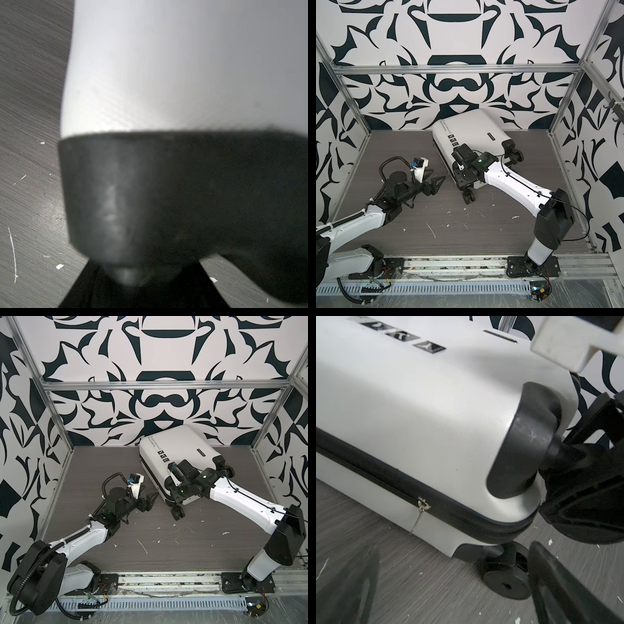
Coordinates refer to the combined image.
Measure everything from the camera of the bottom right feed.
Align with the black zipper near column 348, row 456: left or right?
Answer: Left, judging by the image.
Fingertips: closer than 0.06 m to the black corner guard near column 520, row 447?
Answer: Nope.
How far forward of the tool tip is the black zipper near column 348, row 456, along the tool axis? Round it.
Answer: The black zipper near column 348, row 456: 10 cm.
